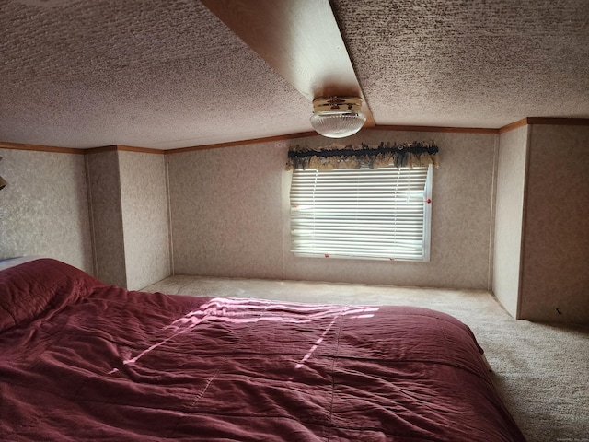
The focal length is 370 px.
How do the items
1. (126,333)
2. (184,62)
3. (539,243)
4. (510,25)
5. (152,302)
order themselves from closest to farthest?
(510,25), (184,62), (126,333), (152,302), (539,243)

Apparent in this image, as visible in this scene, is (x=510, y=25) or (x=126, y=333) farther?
(x=126, y=333)

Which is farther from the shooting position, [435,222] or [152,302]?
[435,222]

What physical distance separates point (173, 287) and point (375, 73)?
11.1 feet

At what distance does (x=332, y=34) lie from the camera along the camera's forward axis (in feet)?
4.43

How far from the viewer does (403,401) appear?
1.35 meters

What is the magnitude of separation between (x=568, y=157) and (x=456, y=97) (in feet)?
4.68

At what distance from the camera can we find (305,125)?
12.5 ft

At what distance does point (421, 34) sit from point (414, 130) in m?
2.77

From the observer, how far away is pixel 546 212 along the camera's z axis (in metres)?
3.16

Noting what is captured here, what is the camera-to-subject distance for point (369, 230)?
14.0ft

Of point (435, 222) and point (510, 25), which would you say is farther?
point (435, 222)

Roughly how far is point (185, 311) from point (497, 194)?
3.29 metres

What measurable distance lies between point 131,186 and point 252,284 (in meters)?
1.75

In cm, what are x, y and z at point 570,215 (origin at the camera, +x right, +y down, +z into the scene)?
(230, -4, 313)

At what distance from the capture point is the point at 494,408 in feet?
4.58

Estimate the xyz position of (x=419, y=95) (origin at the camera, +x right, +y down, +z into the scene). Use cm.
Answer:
(80, -81, 241)

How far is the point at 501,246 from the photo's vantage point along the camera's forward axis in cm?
372

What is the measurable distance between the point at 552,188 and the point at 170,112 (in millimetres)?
3091

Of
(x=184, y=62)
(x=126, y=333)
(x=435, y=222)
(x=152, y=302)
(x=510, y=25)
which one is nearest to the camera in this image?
(x=510, y=25)

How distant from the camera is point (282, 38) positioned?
1379mm

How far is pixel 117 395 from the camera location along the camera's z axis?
4.68 feet

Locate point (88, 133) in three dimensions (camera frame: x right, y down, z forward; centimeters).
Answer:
(-169, -71, 307)
